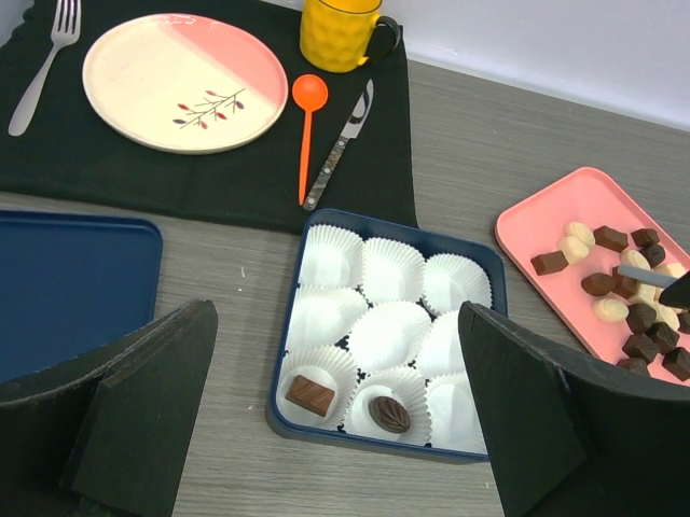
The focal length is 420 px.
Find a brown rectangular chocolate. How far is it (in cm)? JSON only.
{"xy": [313, 395], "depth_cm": 32.9}
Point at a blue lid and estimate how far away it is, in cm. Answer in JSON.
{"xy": [65, 281], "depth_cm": 34.1}
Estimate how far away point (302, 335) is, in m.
0.361
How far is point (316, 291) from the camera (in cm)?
37.5
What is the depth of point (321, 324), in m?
0.369
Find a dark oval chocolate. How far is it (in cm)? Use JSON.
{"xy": [389, 413], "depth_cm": 33.7}
